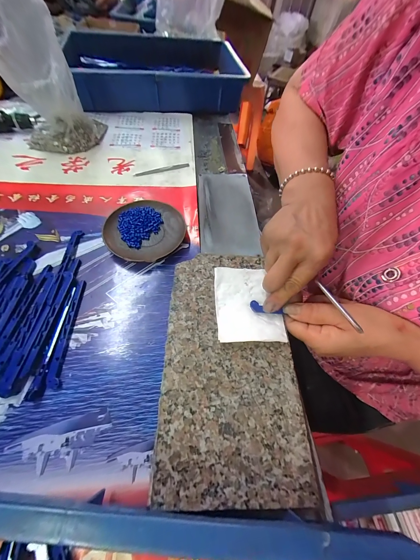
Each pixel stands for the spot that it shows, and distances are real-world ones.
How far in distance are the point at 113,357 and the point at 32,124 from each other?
51.0 cm

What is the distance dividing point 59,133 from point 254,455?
58.2cm

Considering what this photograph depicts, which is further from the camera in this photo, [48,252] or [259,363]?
[48,252]

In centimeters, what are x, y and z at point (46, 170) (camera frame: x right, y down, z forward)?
(-29.7, -19.9, 38.5)

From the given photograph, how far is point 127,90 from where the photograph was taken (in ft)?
1.525

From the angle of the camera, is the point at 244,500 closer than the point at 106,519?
No

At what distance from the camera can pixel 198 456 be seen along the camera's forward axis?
0.176m

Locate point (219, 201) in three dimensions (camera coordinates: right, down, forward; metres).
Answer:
(0.017, -0.137, 0.370)

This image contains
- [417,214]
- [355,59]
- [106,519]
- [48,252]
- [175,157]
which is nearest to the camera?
[106,519]

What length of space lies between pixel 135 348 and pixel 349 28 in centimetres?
39.9

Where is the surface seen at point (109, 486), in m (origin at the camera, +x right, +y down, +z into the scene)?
(-0.085, 0.173, 0.178)

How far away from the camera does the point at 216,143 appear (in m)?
0.474

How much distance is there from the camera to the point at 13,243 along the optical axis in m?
0.295

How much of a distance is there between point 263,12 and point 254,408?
1.471m

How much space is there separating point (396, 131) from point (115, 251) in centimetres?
31.5

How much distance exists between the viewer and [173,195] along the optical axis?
375 millimetres

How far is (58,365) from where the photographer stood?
0.723 ft

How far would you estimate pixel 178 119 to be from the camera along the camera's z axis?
52.2 cm

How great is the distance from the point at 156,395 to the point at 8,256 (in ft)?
0.891

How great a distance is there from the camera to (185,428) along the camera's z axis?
185 millimetres

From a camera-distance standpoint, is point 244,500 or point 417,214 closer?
point 244,500

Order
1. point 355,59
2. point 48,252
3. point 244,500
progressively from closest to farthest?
point 244,500
point 355,59
point 48,252

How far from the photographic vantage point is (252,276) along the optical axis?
0.266m
